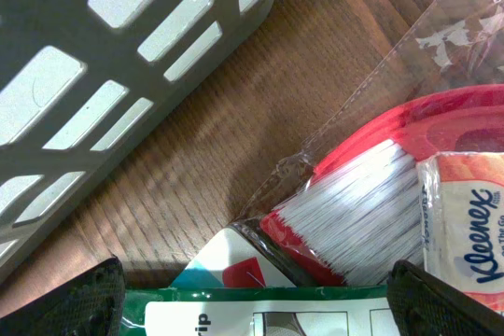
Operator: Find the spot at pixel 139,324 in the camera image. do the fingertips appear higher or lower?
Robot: In the camera image, the fingertips appear higher than the spot at pixel 139,324.
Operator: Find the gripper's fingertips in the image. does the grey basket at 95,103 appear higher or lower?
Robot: In the image, the grey basket at 95,103 appears higher than the gripper's fingertips.
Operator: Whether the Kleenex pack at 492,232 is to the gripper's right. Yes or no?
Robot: yes
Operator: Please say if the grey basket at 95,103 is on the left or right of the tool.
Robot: Easy: left.
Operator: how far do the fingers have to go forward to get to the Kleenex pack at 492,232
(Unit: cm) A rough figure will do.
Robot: Estimated 1cm.
